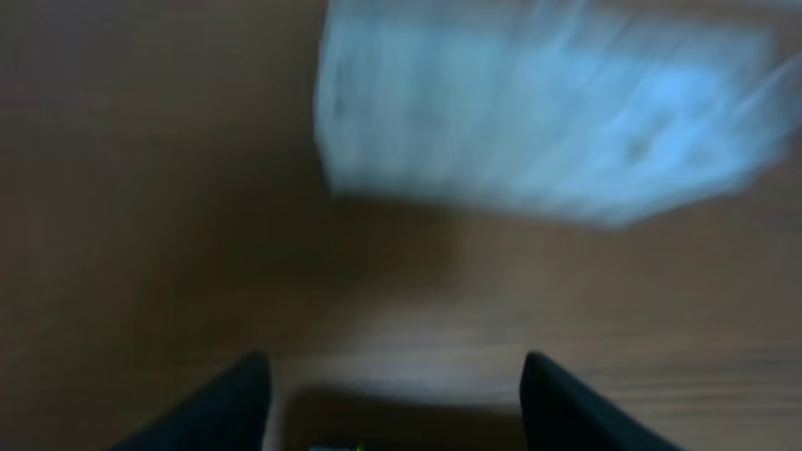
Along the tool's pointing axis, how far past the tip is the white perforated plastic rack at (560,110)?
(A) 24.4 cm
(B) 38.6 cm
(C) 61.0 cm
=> (A) 24.4 cm
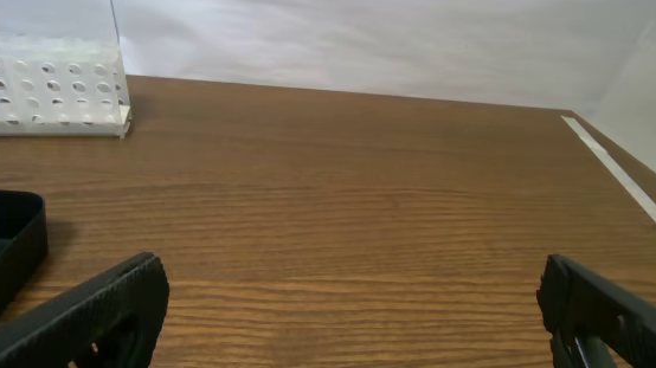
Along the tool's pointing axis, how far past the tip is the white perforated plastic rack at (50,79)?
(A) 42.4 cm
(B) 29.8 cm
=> (B) 29.8 cm
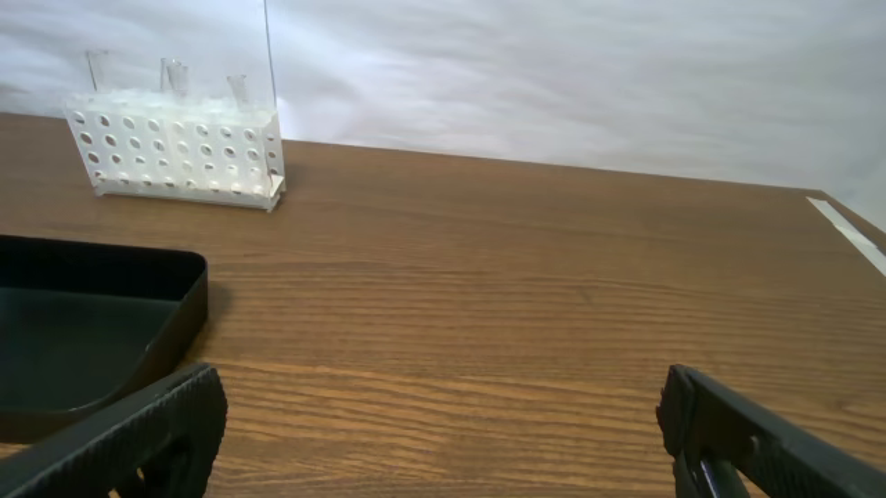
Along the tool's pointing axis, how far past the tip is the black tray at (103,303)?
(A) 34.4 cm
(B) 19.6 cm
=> (B) 19.6 cm
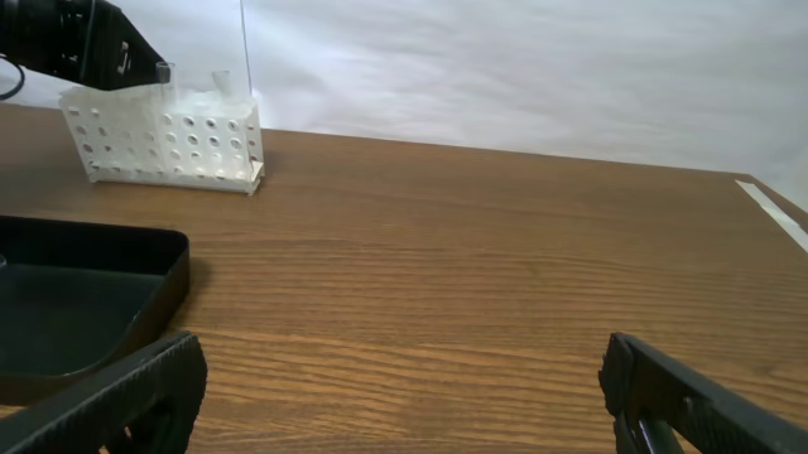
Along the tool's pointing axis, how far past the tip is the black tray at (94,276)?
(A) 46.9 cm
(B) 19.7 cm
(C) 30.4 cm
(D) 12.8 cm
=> (B) 19.7 cm
